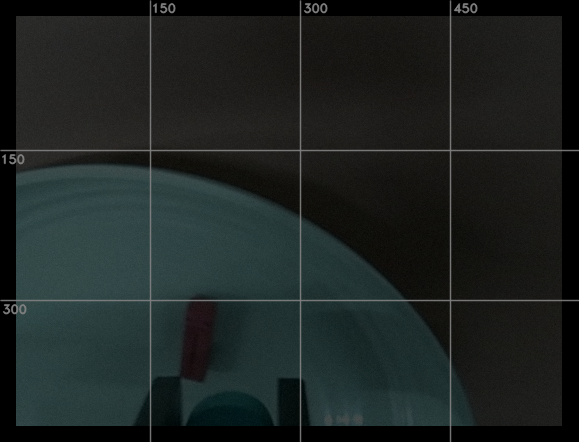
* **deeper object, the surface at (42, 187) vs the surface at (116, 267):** surface at (116, 267)
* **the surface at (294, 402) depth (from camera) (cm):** 14.8
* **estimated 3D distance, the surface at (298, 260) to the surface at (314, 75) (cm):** 5.0
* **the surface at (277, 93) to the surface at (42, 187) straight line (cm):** 6.5
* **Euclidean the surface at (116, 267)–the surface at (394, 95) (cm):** 9.3
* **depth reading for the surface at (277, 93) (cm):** 15.4
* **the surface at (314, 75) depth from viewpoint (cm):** 15.2
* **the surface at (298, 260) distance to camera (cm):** 16.3
